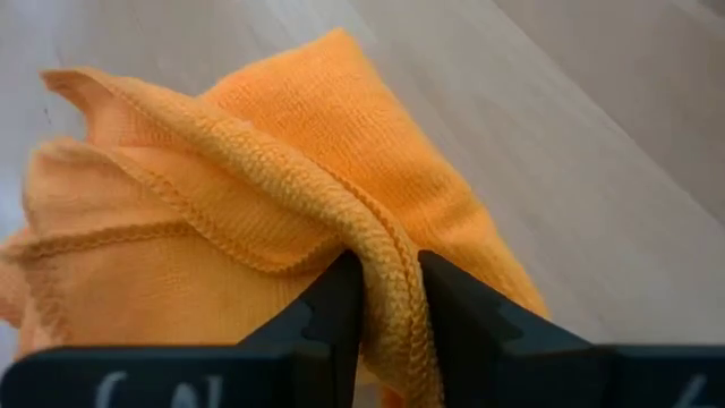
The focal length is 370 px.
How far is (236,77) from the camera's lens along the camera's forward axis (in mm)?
131

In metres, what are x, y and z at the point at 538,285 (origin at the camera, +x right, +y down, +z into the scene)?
(0.054, 0.025, 0.114)

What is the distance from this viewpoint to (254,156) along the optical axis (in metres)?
0.106

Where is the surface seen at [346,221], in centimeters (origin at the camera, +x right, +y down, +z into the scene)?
(-0.5, 0.4, 9.6)

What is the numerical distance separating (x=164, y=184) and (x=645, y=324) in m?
0.153

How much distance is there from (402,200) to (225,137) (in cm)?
5.6

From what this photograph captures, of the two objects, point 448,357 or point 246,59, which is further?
point 246,59

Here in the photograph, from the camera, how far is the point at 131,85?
0.125 m

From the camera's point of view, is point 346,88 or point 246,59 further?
point 246,59

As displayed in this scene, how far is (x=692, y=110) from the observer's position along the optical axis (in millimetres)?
121

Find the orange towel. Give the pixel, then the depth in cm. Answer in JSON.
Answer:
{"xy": [384, 243], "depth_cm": 9.3}

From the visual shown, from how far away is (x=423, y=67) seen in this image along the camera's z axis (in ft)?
0.484

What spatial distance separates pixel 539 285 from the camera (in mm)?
114

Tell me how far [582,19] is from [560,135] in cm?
5.1

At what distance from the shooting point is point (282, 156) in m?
0.106

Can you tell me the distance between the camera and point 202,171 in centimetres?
12.0

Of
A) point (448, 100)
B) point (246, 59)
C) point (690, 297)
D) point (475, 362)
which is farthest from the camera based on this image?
point (246, 59)

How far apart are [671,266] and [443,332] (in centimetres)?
7.8
